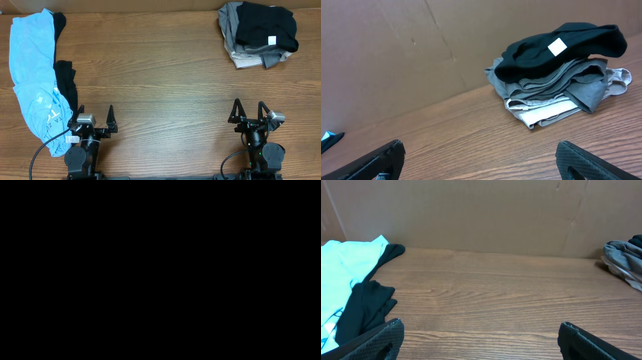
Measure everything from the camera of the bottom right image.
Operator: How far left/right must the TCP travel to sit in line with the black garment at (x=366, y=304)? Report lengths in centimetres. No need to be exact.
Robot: Left 21 cm
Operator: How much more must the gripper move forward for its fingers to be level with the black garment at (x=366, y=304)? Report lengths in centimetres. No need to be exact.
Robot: 17 cm
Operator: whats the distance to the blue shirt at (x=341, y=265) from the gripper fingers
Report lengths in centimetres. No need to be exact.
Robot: 45 cm
